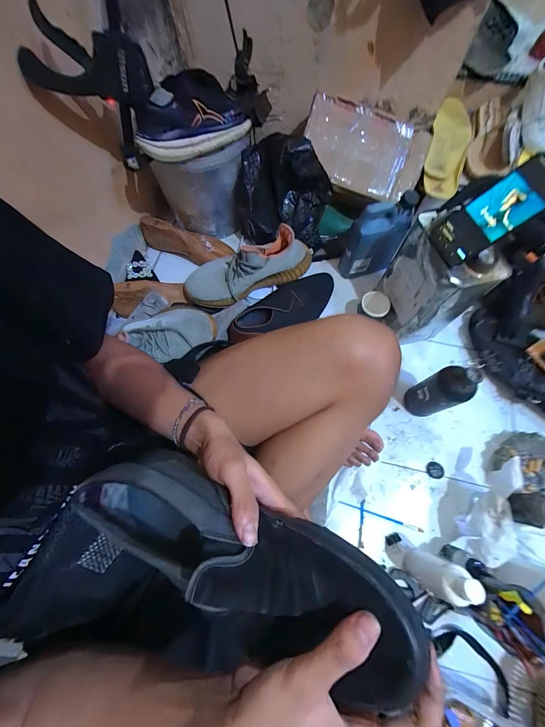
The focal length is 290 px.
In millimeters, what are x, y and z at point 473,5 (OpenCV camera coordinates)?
(354, -628, 501)

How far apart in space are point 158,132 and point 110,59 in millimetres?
100

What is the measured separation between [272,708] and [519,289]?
2.623ft

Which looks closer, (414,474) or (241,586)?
(241,586)

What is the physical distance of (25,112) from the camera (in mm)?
438

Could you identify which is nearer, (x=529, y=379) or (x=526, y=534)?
(x=526, y=534)

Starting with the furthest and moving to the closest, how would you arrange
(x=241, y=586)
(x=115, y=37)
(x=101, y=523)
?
(x=115, y=37), (x=101, y=523), (x=241, y=586)

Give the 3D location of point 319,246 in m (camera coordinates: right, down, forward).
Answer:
(0.125, -0.311, 0.758)

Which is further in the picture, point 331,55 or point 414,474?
point 331,55

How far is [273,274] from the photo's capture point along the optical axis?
2.115 feet

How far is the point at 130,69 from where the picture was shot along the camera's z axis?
1.489 ft

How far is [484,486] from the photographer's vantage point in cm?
56.4

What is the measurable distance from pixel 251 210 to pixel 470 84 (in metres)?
0.631

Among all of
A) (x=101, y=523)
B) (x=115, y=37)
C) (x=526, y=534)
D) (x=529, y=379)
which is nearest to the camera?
(x=101, y=523)

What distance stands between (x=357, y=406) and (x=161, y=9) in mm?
846

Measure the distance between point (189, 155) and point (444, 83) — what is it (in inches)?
22.52

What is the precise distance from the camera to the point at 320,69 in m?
0.692

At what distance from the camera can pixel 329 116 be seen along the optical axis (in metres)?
0.619

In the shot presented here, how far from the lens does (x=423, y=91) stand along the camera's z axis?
2.054ft

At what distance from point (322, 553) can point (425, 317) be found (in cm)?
49.9

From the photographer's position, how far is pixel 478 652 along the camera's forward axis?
0.475m

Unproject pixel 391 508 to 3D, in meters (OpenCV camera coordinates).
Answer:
(0.233, 0.283, 0.558)

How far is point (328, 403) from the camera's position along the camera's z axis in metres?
0.310
